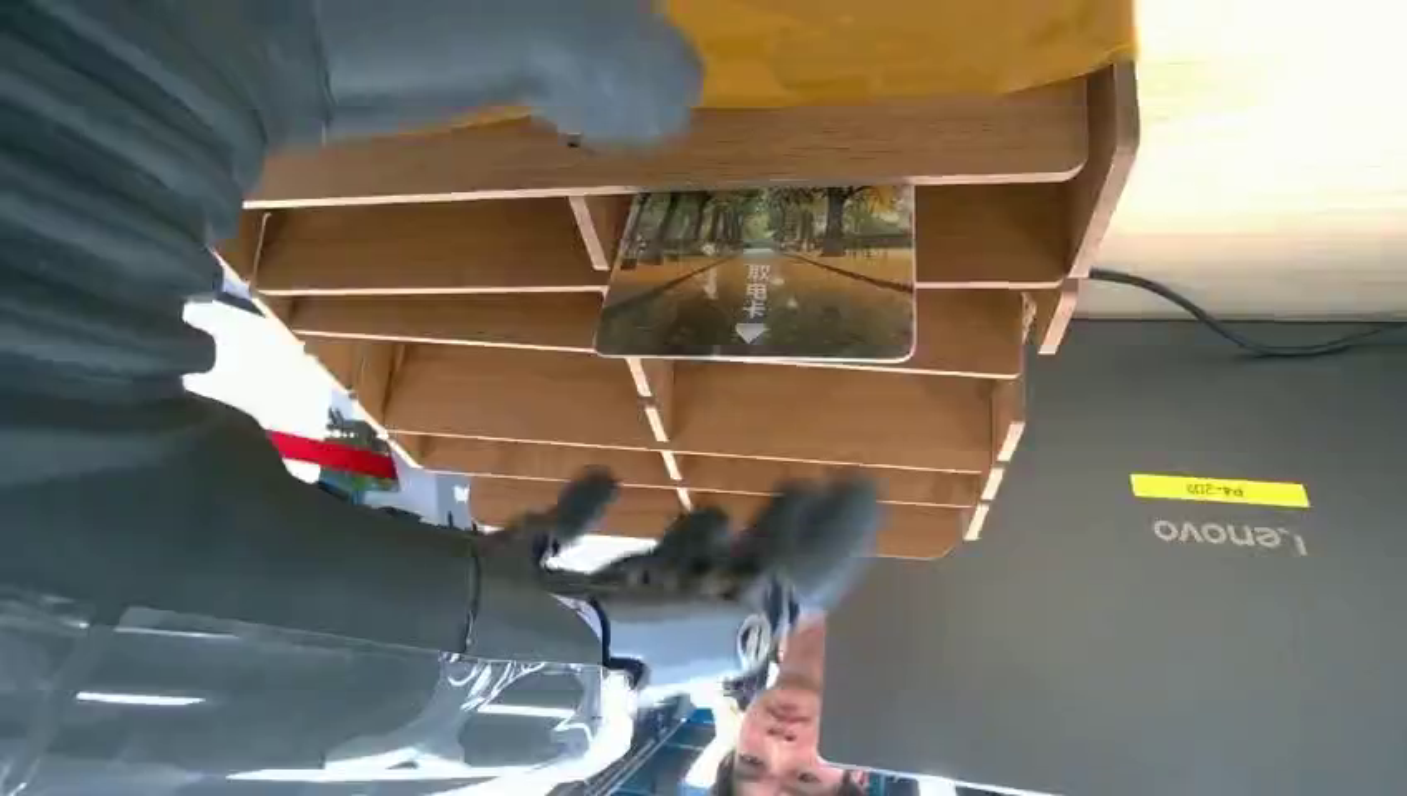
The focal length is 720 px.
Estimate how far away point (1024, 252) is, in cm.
14.5
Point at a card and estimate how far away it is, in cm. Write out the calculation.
Location: (764, 272)
Edge pixels: (613, 273), (913, 273)
Span in the image = 913 - 613 = 300 px
True span ≈ 5.4 cm
Distance from the camera = focal length * true span / span in the image = 720 * 5.4 / 300 = 13.0 cm
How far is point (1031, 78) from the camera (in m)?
0.13
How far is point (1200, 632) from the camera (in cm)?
29.2
